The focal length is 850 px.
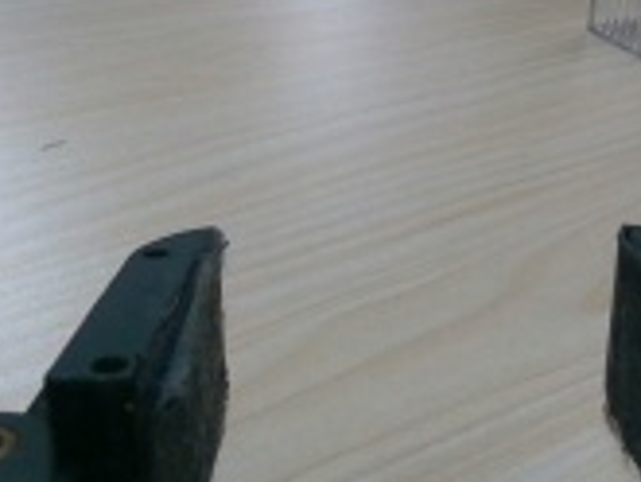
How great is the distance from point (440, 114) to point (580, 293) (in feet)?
0.35

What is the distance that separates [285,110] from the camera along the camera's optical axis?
304 mm

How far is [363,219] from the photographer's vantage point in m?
0.24

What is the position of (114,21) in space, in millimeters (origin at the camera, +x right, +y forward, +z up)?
(-92, 379, 98)

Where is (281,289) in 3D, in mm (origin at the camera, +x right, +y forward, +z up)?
(-10, 215, -12)

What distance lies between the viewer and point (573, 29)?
0.38 m

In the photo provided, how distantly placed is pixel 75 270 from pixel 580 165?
0.525 feet

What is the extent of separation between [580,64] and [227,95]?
0.487 ft

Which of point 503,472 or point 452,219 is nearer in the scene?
point 503,472

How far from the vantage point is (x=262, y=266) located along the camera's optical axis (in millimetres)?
223

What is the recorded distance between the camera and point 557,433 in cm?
17.5

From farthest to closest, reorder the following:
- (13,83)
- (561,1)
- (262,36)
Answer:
(561,1) → (262,36) → (13,83)

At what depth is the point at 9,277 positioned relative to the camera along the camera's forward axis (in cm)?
21.8

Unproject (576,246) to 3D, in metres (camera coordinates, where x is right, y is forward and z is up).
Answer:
(0.072, 0.233, -0.002)

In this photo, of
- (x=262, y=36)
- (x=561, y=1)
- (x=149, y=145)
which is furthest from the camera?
(x=561, y=1)

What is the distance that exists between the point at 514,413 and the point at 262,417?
54 millimetres

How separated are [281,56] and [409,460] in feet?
0.71

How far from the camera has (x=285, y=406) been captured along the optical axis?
18.1 centimetres

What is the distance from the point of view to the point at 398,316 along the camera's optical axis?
0.21m

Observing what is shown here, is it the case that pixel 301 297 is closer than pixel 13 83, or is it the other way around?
pixel 301 297

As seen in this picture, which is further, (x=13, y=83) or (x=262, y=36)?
(x=262, y=36)

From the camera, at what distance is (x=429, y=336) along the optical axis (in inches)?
7.90

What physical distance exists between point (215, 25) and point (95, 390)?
1.081 feet
